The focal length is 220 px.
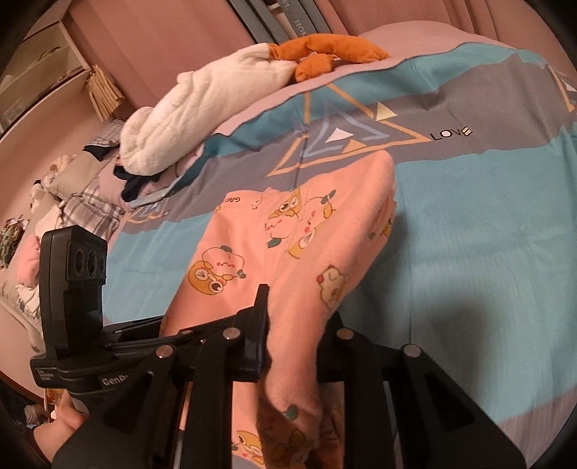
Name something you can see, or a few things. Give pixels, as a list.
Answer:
- blue bedspread [487, 224]

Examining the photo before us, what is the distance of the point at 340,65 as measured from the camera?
394mm

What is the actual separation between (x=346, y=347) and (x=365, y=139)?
26.9cm

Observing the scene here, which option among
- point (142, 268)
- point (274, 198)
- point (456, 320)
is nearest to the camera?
point (456, 320)

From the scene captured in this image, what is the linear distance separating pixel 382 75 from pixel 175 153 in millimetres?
478

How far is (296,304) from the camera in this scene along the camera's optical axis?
86 millimetres

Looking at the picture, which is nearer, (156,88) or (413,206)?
(413,206)

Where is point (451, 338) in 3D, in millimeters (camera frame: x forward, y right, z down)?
(98, 100, 64)

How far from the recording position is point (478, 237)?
0.400 ft

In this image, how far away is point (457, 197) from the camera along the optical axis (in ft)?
0.491

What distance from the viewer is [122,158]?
466 millimetres

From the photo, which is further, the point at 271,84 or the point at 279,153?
the point at 271,84

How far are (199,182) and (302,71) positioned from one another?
1.126 feet

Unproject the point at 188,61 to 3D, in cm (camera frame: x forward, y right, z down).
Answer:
(83.9, -56.6, -96.3)

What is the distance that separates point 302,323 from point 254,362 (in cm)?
2.4

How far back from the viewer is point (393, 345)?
0.383ft

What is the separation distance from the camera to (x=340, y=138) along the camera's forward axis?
0.292 metres

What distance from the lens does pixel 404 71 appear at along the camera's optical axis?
0.206 metres
